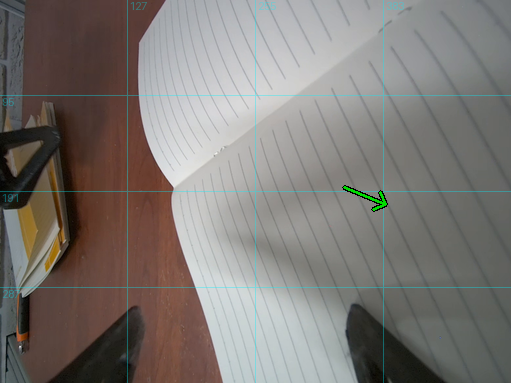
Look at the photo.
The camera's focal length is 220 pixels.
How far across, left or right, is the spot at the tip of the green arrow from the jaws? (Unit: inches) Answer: right: 2.1 inches
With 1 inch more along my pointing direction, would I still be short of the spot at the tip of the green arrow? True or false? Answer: false
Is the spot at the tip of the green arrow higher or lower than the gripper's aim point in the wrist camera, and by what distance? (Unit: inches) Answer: up: 1.8 inches
